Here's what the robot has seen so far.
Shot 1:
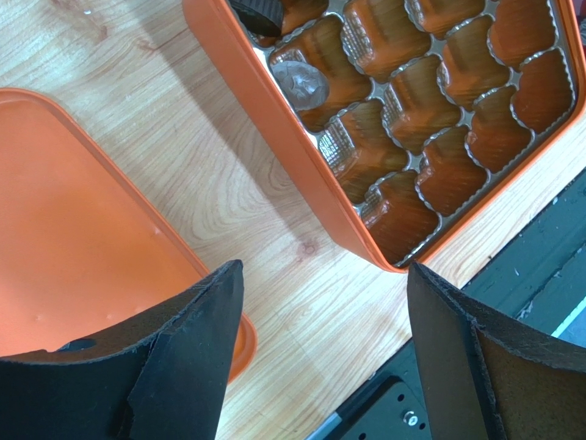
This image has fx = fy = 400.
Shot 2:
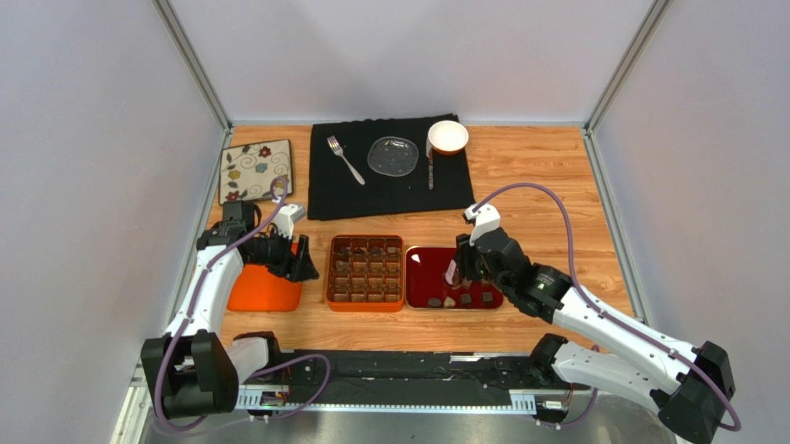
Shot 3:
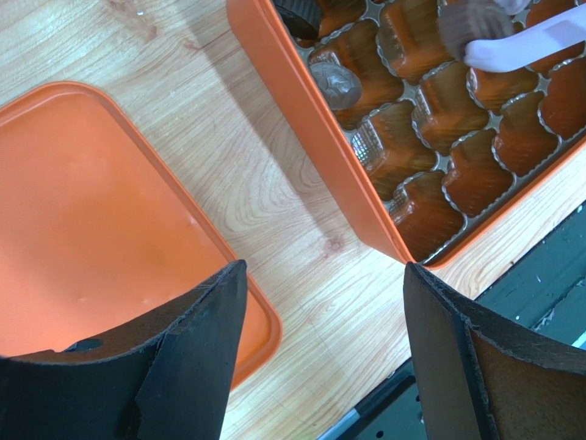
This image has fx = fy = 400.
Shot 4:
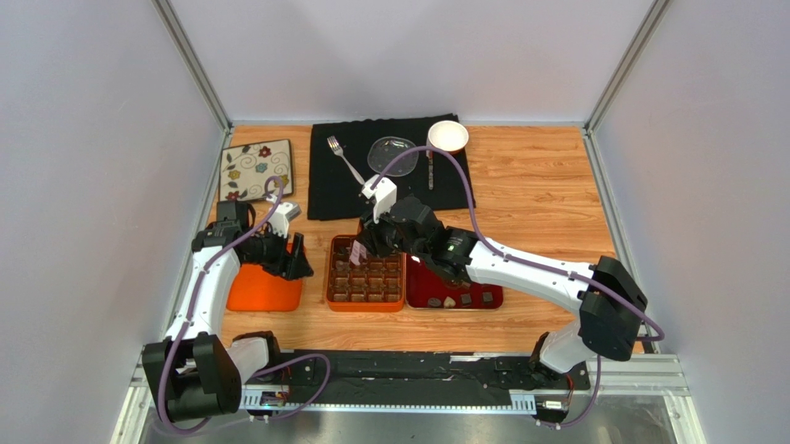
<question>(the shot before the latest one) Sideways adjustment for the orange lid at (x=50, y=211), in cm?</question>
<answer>Left 13.6 centimeters</answer>
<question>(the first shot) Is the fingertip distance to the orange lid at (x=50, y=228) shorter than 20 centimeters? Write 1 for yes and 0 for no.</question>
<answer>1</answer>
